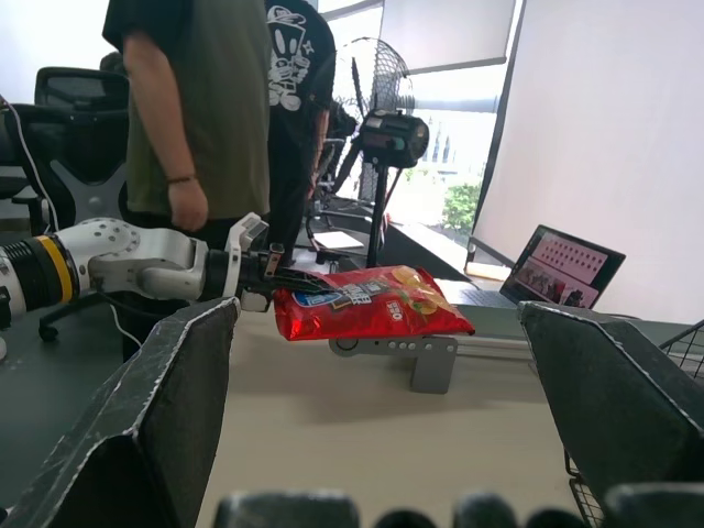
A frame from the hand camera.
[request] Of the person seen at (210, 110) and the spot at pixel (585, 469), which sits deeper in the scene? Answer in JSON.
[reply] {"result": "person seen at (210, 110)"}
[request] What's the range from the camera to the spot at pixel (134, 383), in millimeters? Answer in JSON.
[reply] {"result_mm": 63}
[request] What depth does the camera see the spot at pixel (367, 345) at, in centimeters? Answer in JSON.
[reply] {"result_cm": 44.1}
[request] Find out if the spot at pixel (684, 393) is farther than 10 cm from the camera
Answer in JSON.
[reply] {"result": false}
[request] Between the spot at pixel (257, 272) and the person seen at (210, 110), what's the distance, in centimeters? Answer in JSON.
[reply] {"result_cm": 58.0}
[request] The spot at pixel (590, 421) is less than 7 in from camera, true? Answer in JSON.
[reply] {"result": true}
